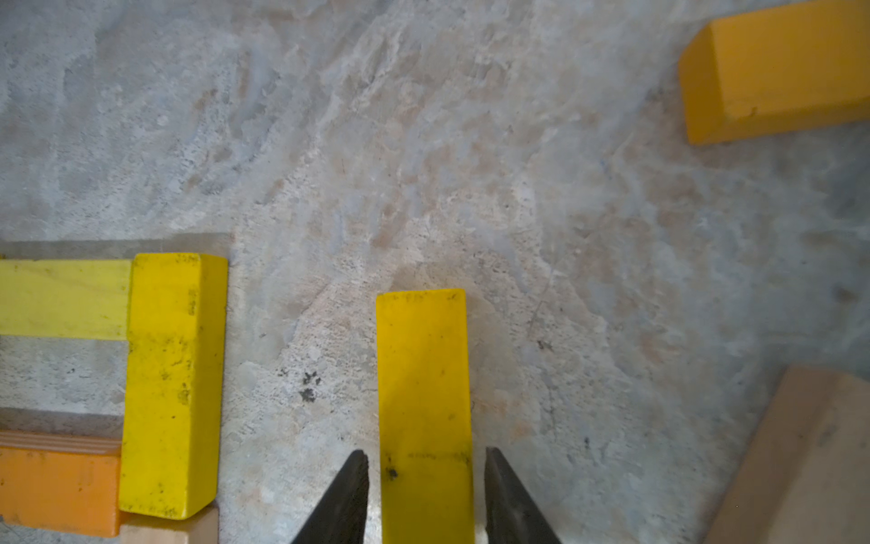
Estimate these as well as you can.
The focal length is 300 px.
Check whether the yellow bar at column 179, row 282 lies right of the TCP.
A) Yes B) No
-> B
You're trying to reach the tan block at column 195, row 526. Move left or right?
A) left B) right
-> A
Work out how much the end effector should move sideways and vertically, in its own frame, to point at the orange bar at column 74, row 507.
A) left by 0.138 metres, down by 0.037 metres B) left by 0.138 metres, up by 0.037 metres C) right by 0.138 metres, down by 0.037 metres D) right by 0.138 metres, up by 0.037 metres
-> A
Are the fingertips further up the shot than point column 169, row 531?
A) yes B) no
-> A
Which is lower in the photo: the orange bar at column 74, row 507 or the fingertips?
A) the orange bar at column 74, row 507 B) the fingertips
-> A
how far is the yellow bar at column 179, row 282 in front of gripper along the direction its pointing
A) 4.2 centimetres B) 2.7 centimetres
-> A
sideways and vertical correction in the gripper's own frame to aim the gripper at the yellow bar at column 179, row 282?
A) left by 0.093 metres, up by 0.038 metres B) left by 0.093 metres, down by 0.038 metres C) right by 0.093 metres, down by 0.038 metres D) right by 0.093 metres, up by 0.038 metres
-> A
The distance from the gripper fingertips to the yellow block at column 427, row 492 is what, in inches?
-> 0.3 inches
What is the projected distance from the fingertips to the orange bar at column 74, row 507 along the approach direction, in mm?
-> 7 millimetres
